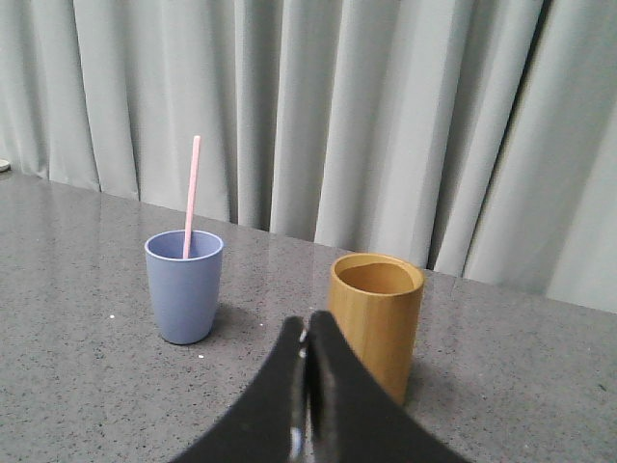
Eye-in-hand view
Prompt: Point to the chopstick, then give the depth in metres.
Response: [191, 187], 0.52 m

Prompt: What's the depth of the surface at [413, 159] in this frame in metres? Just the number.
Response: 0.69

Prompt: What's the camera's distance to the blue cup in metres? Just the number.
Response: 0.47

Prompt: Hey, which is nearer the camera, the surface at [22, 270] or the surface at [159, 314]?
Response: surface at [159, 314]

